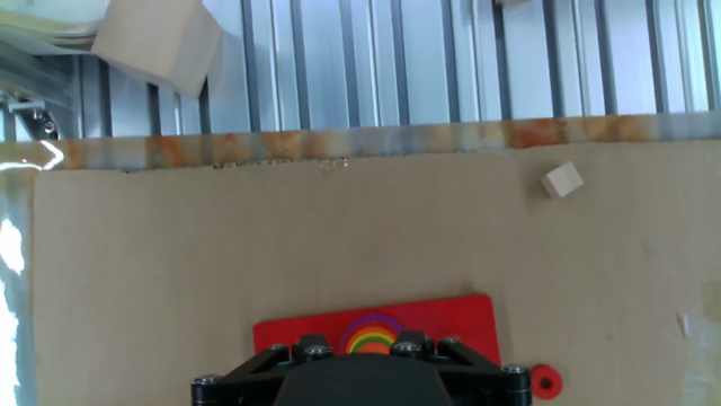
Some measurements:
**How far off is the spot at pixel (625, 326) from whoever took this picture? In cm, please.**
38.6 cm.

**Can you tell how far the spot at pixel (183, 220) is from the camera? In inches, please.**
15.8 in.

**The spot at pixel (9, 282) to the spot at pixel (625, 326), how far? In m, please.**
0.482 m.

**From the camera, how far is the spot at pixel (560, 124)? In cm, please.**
40.0 cm.

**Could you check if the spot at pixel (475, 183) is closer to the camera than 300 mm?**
Nope.

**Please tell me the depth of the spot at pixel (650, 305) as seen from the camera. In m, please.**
0.386 m.

